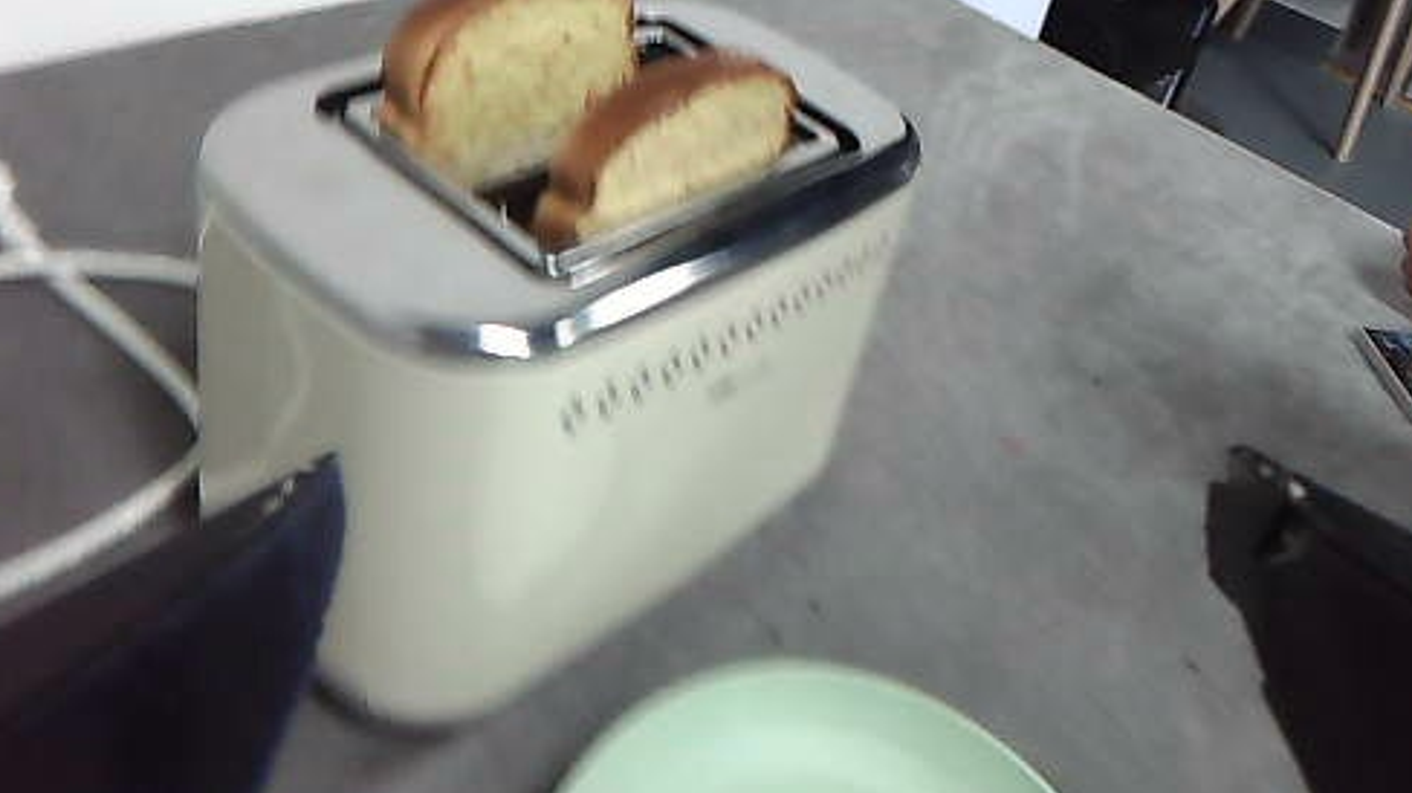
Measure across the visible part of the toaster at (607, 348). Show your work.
Physical size ≈ 24.7 cm
Edge pixels: (203, 433), (880, 292)
Size in the image = √((880 − 203)² + (433 − 292)²) = 692 px
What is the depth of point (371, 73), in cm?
45.7
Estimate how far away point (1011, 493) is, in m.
0.626
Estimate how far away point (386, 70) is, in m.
0.426
